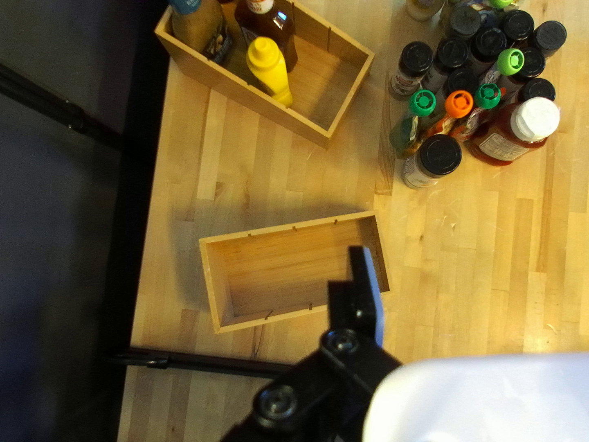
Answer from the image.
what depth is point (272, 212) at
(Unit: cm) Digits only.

68.7

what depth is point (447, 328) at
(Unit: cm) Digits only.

65.7

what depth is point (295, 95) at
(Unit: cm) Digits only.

69.4

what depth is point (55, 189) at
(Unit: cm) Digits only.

71.2

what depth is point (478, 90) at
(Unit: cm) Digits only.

55.6

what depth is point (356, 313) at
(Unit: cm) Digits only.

11.3

